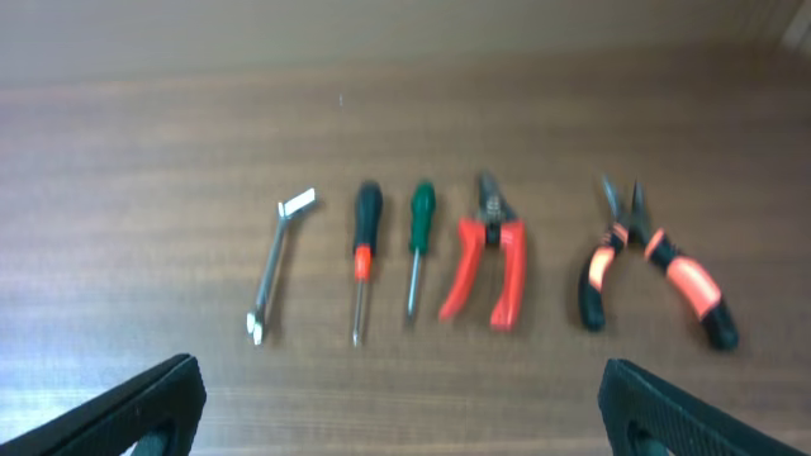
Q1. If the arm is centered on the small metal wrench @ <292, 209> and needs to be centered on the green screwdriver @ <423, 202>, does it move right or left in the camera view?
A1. right

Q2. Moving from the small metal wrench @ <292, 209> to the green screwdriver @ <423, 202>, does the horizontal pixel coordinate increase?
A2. yes

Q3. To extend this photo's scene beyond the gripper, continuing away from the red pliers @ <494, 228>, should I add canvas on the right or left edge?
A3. left

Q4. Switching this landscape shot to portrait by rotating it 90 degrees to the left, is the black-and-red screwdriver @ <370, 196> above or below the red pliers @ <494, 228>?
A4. below

